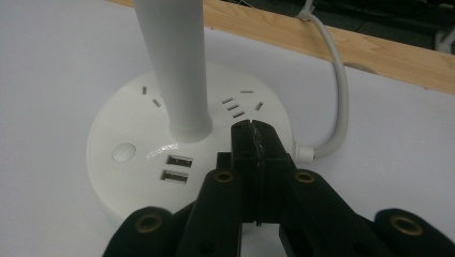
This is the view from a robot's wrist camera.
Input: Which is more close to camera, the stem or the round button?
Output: The stem.
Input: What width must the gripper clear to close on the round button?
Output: 1.2 cm.
